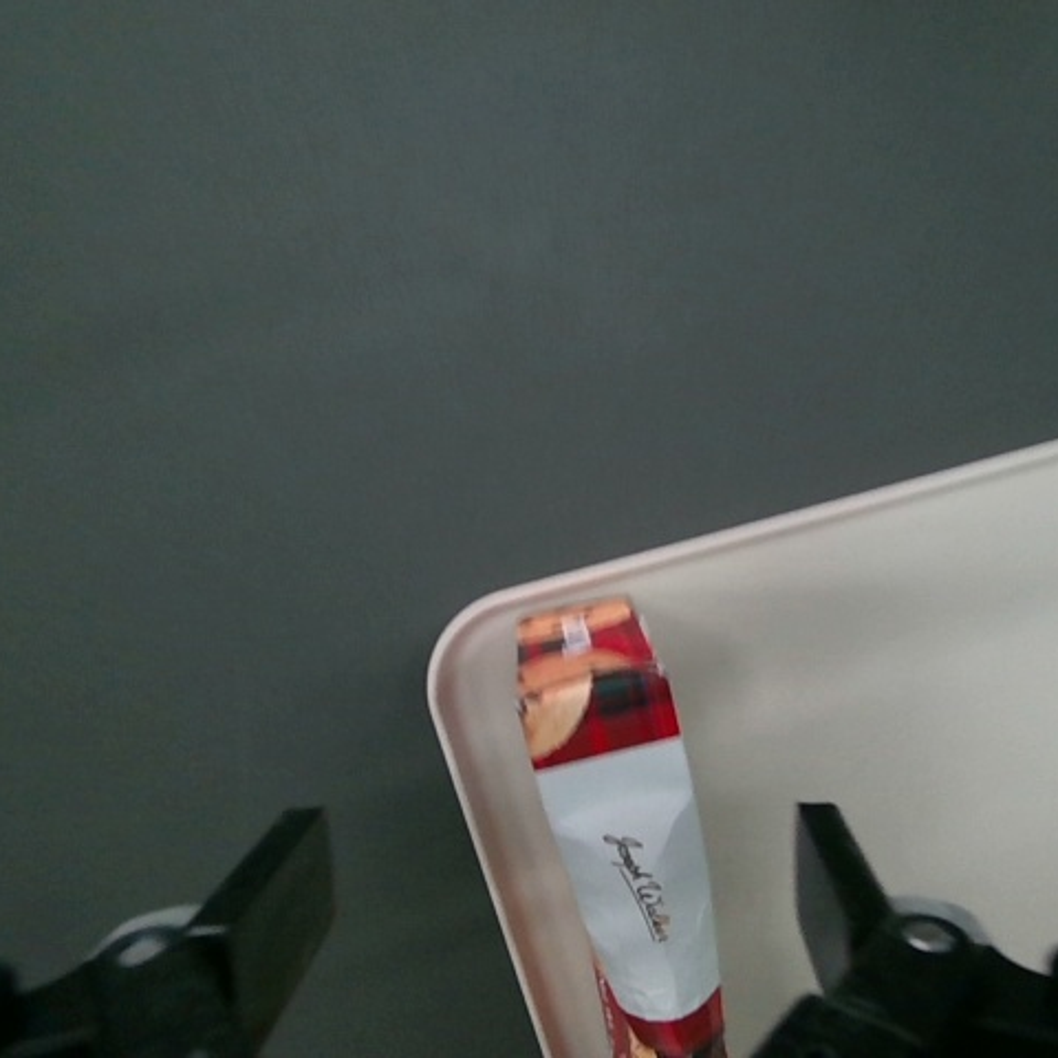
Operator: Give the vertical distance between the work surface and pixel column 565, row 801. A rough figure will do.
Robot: 0.09 metres
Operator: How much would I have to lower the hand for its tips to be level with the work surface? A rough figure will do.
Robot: 0.13 metres
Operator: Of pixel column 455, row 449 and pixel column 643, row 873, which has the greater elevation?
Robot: Pixel column 643, row 873
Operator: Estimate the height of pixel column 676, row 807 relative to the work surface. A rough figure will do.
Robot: 0.09 metres
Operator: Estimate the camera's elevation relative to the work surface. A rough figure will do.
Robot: 0.28 metres
